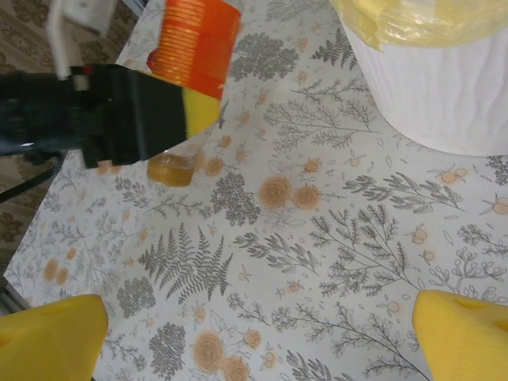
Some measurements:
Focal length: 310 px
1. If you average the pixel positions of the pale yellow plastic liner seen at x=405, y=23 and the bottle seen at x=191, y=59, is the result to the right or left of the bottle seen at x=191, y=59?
Right.
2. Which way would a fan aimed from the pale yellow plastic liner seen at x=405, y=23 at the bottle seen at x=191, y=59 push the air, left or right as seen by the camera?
Left.
